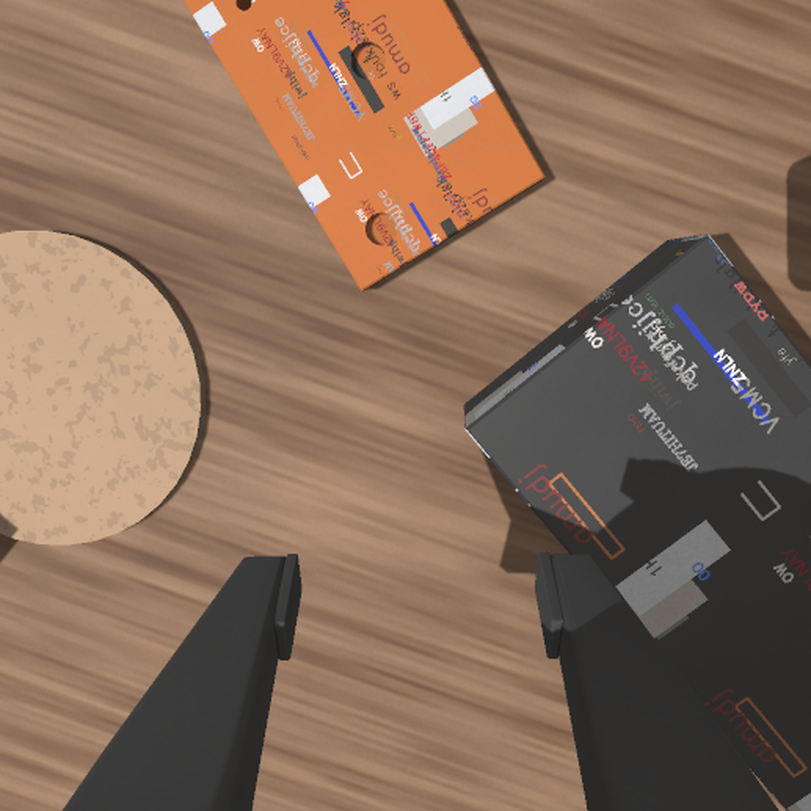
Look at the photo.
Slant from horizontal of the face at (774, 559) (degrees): 0
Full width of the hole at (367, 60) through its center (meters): 0.009
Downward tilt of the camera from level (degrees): 79
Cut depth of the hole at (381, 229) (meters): 0.003
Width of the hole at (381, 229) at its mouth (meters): 0.009
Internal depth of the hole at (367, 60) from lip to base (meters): 0.003
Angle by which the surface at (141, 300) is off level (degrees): 0
